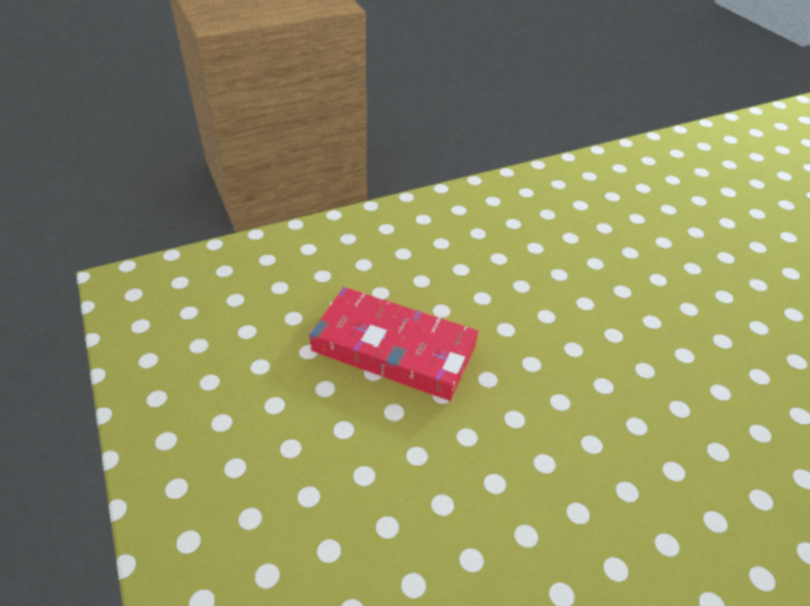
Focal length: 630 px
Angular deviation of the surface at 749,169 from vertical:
90°
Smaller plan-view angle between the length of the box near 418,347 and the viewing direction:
70°
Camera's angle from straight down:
45°
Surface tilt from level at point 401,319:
0°
